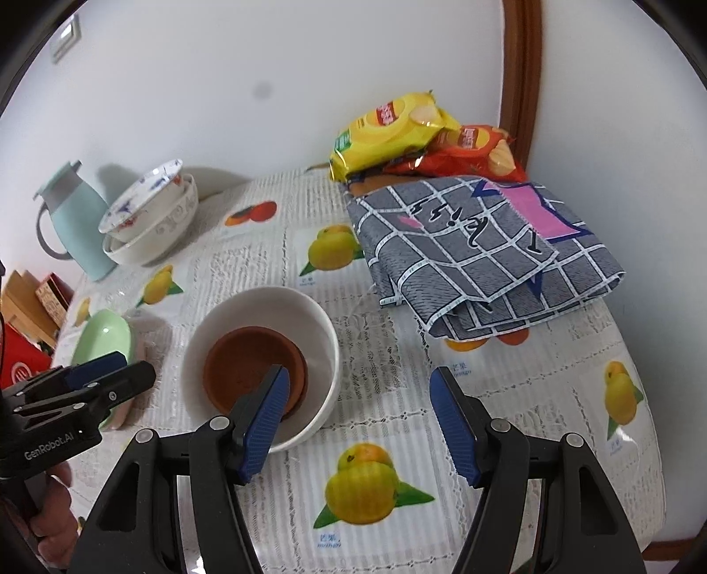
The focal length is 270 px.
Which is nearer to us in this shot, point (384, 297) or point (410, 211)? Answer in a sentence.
The closer one is point (384, 297).

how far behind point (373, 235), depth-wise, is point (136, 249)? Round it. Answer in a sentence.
It's 5 cm deeper.

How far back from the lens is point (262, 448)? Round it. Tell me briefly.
Roughly 8 cm from the viewpoint.

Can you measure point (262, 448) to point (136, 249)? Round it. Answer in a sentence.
I'd say 36 cm.

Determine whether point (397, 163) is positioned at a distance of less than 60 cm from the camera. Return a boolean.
true

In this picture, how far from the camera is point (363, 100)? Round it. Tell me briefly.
About 37 cm.

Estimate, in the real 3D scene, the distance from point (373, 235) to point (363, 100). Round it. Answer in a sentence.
That's roughly 31 cm.

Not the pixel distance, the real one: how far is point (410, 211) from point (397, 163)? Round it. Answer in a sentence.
My estimate is 13 cm.

